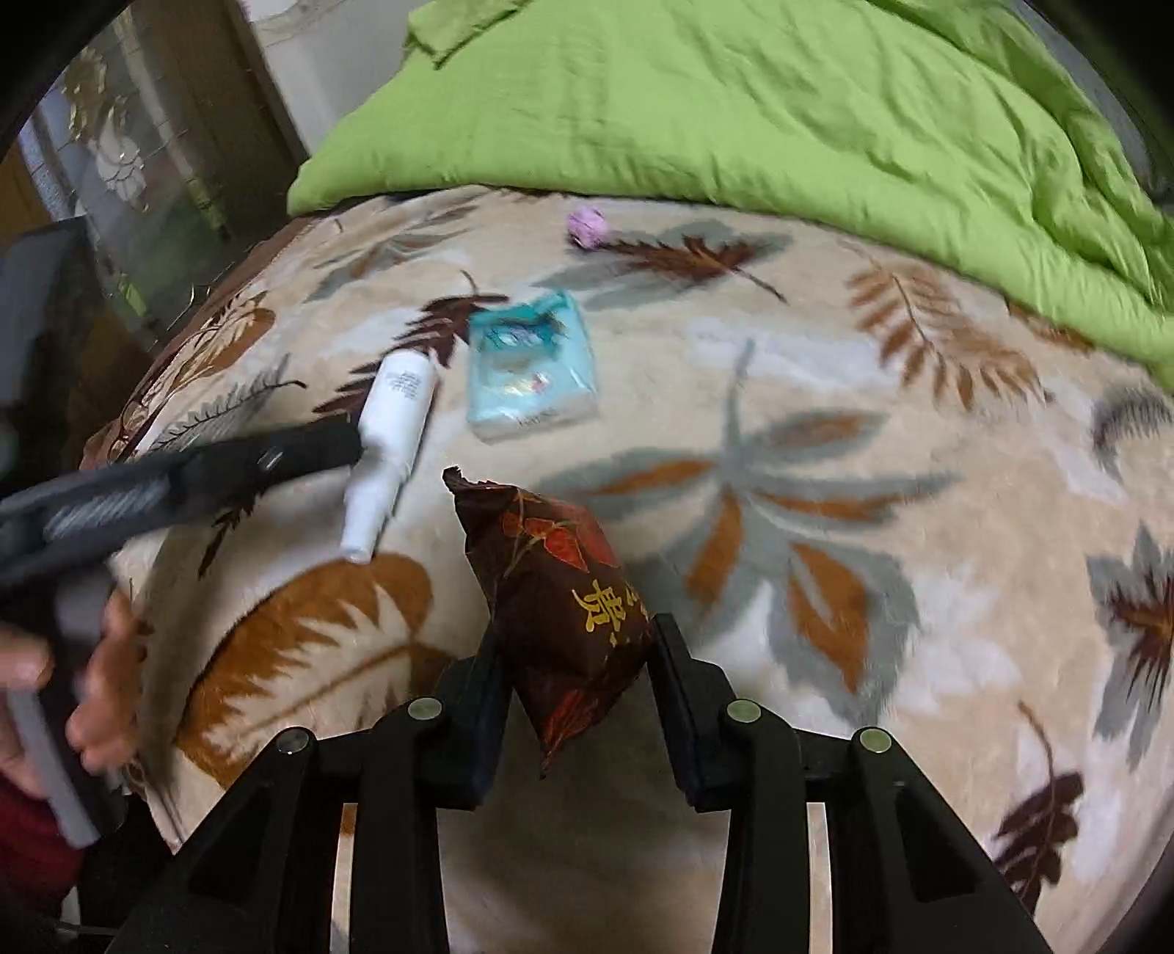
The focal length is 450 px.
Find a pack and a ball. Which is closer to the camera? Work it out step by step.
Pack: pixel (532, 367), depth ≈ 18.1 cm
Ball: pixel (587, 227), depth ≈ 26.0 cm
Depths: 18.1 < 26.0
Closer to the camera: pack
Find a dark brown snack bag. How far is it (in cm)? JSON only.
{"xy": [558, 587], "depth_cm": 9.7}
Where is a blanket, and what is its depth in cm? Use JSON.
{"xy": [807, 367], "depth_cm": 18.2}
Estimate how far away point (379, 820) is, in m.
0.050
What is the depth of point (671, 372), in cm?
19.3
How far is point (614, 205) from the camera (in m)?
0.308
